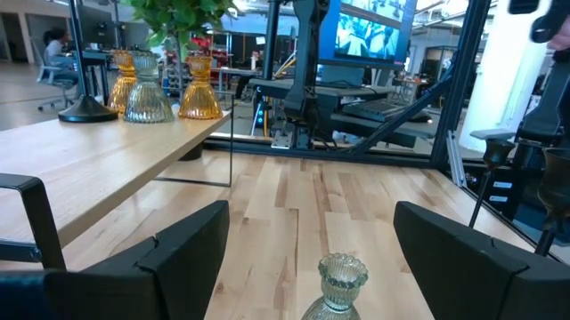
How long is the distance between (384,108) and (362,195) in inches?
17.59

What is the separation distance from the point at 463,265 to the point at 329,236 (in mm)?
359

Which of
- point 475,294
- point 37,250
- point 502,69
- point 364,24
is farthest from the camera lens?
point 502,69

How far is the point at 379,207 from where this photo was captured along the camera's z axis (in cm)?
51.5

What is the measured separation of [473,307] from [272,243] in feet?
1.117

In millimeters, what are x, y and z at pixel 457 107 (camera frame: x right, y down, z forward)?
(396, -129, 667)

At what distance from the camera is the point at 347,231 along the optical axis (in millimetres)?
439

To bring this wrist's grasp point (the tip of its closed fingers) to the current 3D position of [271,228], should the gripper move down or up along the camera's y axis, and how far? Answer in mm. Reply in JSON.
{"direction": "down", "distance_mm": 79}

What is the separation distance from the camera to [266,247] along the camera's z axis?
0.385 metres

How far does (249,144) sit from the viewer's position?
2.322 feet

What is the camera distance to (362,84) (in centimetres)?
118.0

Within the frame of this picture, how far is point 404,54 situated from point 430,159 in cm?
67.3

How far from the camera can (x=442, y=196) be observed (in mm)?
577

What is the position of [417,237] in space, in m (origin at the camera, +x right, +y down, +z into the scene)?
(0.041, 0.024, 0.091)

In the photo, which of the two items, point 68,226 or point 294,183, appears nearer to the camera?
point 68,226

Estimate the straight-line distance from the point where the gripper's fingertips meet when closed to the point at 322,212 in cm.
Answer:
38.2

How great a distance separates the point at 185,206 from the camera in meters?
0.450

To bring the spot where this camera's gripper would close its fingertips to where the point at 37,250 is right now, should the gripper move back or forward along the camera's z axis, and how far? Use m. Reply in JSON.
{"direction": "forward", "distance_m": 0.056}

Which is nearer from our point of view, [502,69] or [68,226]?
[68,226]

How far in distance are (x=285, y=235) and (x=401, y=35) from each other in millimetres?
1070

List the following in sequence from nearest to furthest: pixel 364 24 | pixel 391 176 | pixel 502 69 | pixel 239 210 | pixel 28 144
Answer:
pixel 28 144 → pixel 239 210 → pixel 391 176 → pixel 364 24 → pixel 502 69

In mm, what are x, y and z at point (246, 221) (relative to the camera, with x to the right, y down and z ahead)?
(-62, 90, 435)

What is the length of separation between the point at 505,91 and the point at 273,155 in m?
2.932

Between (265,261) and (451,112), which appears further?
(451,112)

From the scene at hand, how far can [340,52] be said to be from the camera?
0.994 meters

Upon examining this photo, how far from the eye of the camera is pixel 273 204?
1.601ft

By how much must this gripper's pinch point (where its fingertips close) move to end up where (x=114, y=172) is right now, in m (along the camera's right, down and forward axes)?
(-0.170, -0.010, 0.154)
